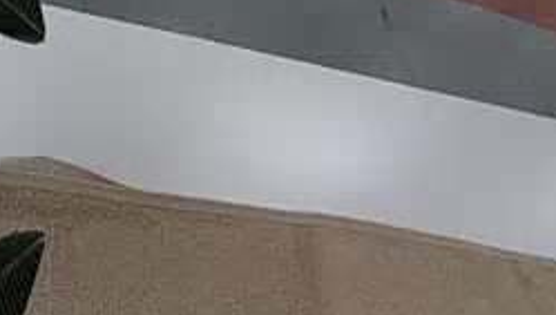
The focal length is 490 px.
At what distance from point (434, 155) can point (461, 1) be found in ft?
7.922

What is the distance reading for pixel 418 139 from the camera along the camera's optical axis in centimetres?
45.0

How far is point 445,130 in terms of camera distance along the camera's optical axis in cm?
47.5

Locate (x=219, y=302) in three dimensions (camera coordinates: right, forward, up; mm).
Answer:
(-35, 288, -86)

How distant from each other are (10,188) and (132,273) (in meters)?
0.085

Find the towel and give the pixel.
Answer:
(253, 307)

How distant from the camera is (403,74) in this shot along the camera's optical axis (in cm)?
196.6

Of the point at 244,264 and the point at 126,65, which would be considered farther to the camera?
the point at 126,65

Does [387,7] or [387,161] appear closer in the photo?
[387,161]

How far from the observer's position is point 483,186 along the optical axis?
0.457 m

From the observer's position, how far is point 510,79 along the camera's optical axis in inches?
91.98

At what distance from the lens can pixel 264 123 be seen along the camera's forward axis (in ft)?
1.232

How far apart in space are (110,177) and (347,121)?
0.210 metres

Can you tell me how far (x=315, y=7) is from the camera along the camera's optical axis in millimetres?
1946

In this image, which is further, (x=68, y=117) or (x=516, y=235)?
(x=516, y=235)

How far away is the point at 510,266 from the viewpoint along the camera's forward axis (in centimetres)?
41.8

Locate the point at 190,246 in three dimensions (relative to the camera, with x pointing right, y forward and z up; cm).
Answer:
(-5.4, 29.7, -5.5)

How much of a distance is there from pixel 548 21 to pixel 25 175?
127.56 inches
